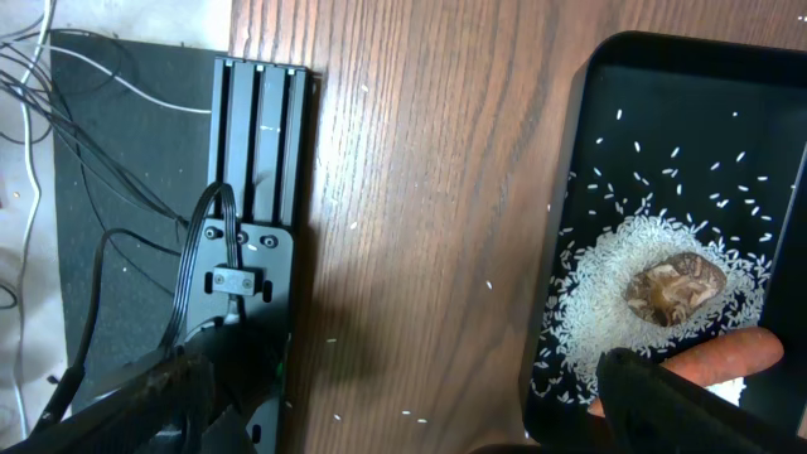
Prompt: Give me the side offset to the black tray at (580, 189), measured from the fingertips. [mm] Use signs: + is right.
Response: +121

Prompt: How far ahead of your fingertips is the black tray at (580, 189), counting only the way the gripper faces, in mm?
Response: 197

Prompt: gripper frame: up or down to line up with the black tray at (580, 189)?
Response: down

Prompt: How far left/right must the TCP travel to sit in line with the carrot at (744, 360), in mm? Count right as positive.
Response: +231

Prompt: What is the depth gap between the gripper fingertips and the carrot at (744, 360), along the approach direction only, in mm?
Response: 139

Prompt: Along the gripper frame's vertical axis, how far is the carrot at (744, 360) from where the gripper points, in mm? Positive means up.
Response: -131

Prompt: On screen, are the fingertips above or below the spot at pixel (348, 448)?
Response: above

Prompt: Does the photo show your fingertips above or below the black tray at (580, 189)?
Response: below

